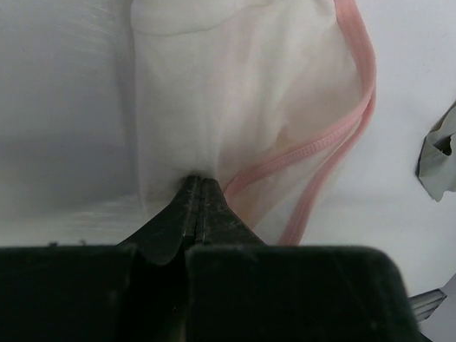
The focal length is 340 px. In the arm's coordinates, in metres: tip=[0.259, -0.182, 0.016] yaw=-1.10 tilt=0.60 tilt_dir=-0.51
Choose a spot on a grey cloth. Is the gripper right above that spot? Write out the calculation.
Grey cloth: at (454, 155)
Going straight down, the gripper lands at: (194, 175)
Offset right in the image ~ 0.237 m
Offset up in the image ~ -0.067 m (measured parallel to the ground, though from here the point appears above the landing spot)
Image right, in the arm's axes = (cos(yaw), sin(yaw)) = (cos(-1.10), sin(-1.10)) = (0.454, -0.891)
Image up, in the arm's axes = (-sin(yaw), cos(yaw)) = (0.891, 0.454)
Move = offset right * image right + offset up * image up = 0.237 * (0.454, -0.891) + (-0.067) * (0.891, 0.454) = (0.048, -0.242) m
New position = tip + move = (0.259, -0.182) + (0.048, -0.242) = (0.307, -0.424) m
Length of the move = sqrt(0.048**2 + (-0.242)**2) = 0.247 m
Lined up (within 0.02 m)? 0.247 >= 0.02, so no
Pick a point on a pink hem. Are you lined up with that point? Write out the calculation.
Pink hem: at (348, 18)
Going straight down, the gripper lands at: (194, 175)
Offset right in the image ~ 0.076 m
Offset up in the image ~ 0.061 m
Image right, in the arm's axes = (cos(yaw), sin(yaw)) = (cos(-1.10), sin(-1.10)) = (0.454, -0.891)
Image up, in the arm's axes = (-sin(yaw), cos(yaw)) = (0.891, 0.454)
Move = offset right * image right + offset up * image up = 0.076 * (0.454, -0.891) + 0.061 * (0.891, 0.454) = (0.089, -0.040) m
New position = tip + move = (0.259, -0.182) + (0.089, -0.040) = (0.348, -0.222) m
Length of the move = sqrt(0.089**2 + (-0.040)**2) = 0.098 m
Lined up (within 0.02 m)? 0.098 >= 0.02, so no
